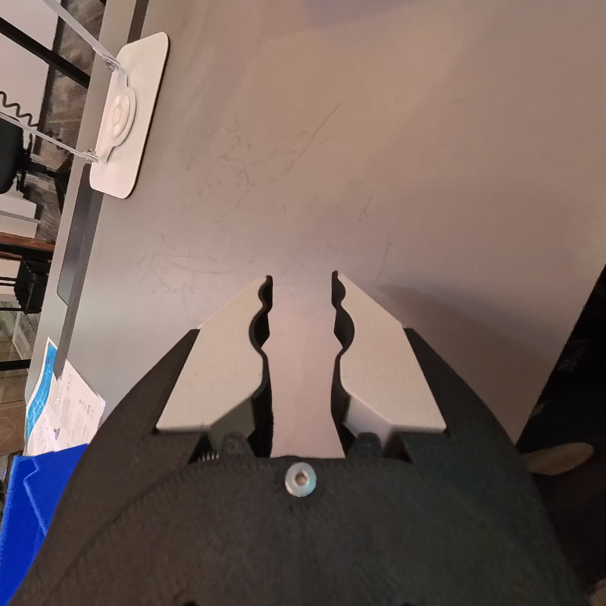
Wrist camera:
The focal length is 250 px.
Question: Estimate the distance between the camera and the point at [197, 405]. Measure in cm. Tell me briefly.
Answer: Depth: 6.7 cm.

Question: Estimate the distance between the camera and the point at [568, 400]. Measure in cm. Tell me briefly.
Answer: Depth: 18.4 cm.

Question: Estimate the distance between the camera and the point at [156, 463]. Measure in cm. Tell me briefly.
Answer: Depth: 5.5 cm.

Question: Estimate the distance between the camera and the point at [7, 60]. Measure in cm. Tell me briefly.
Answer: Depth: 277.8 cm.

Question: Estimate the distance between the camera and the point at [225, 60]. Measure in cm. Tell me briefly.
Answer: Depth: 27.4 cm.

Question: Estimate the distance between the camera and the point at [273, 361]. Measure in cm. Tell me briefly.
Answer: Depth: 21.4 cm.

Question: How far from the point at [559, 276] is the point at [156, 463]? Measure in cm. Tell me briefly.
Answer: Somewhere around 18.0 cm.

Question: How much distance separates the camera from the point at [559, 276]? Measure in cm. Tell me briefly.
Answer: About 12.5 cm from the camera.

